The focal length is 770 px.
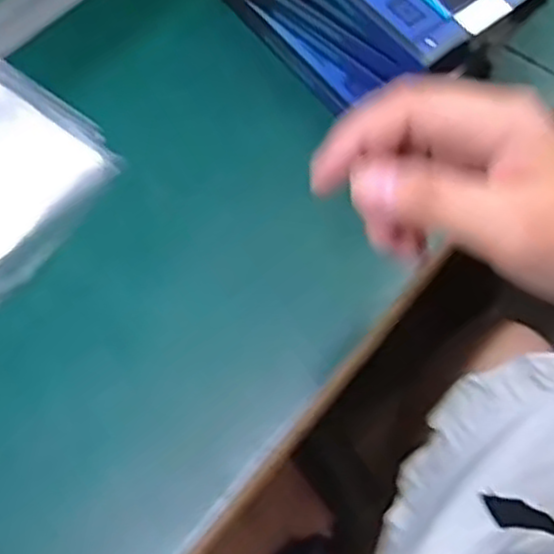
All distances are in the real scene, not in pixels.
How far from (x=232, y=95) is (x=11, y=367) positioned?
0.659 ft

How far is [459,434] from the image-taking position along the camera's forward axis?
0.62 meters

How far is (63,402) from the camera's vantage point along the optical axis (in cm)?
41.1

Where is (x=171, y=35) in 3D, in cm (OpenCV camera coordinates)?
(-6.9, -16.0, 50.3)

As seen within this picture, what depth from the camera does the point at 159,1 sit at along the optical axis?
20.32 inches

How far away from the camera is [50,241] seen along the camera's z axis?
43.4cm

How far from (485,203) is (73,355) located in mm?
243

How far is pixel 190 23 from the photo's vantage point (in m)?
0.51

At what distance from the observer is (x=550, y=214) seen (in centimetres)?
25.8

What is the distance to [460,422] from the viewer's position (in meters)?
0.62

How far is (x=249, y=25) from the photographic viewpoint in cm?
49.3

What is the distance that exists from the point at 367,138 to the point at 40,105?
0.27m

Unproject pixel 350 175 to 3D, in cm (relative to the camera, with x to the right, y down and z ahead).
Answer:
(2.7, -3.8, 27.8)

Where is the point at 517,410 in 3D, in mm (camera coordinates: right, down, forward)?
(189, 102, 604)

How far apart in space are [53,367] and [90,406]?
0.03 metres

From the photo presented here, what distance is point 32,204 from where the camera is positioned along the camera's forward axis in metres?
0.45

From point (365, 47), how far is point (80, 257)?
0.644 ft
